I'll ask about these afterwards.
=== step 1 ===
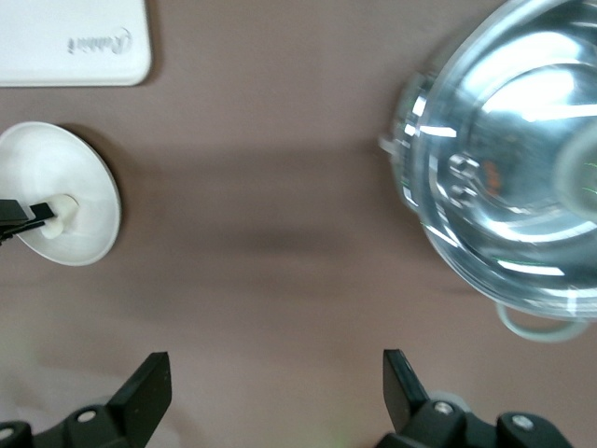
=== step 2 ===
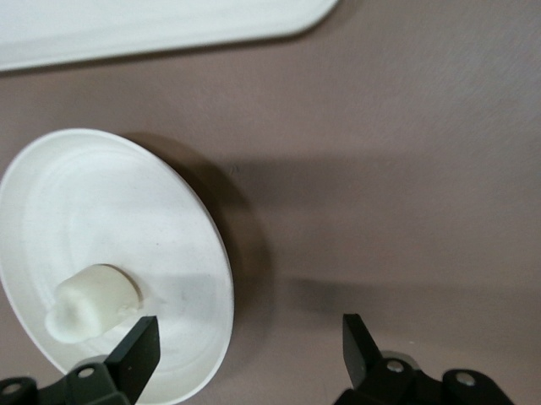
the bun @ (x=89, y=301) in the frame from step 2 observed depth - 22.2 cm
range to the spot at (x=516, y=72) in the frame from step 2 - 14.3 cm
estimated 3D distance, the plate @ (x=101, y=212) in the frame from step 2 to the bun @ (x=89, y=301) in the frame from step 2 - 6.2 cm
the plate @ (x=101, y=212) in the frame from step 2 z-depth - 23.5 cm
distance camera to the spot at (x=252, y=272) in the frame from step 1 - 48.1 cm
